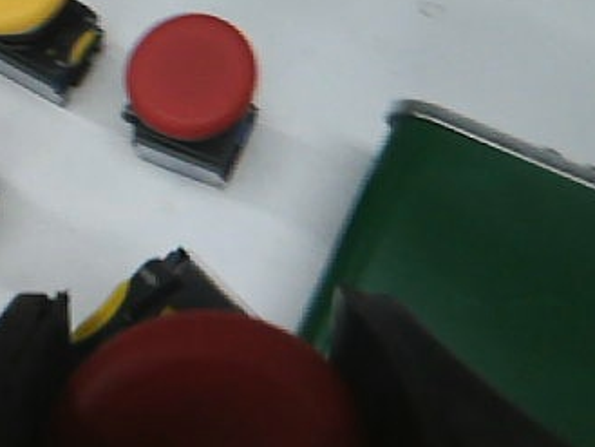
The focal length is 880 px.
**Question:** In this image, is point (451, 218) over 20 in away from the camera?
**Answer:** no

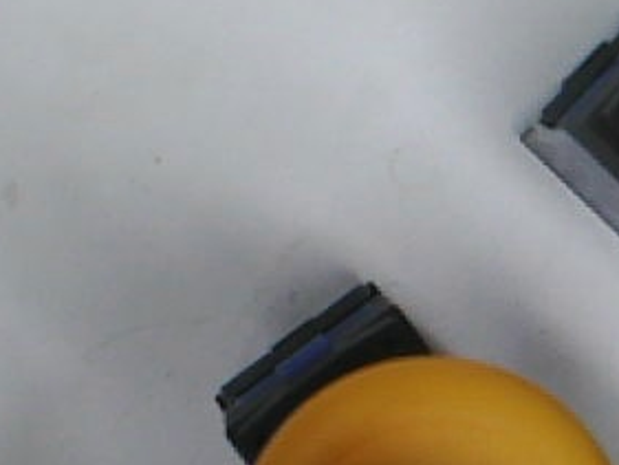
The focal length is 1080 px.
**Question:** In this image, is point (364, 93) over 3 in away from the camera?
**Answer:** yes

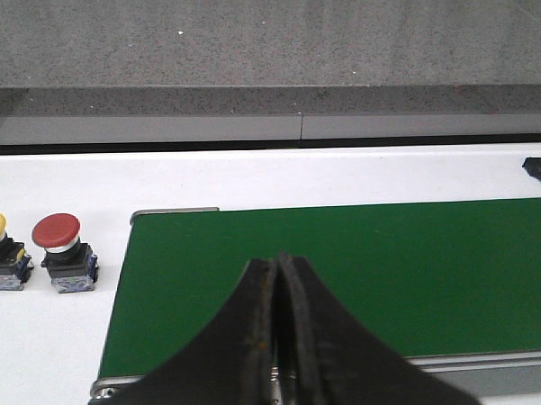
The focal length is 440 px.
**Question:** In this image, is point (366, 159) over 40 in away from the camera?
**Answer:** no

